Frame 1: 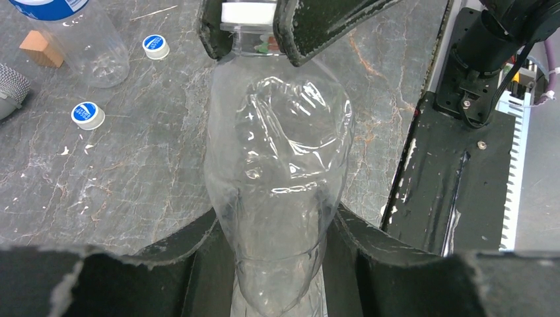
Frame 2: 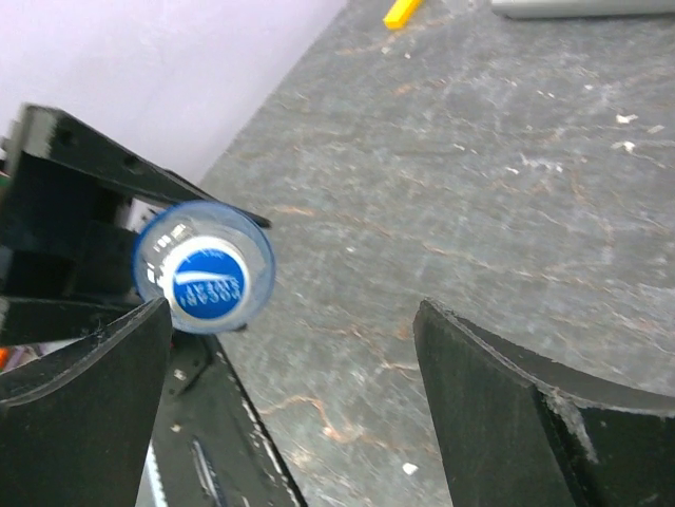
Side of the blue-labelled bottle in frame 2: left.
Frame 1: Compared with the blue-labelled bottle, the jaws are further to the right in the image.
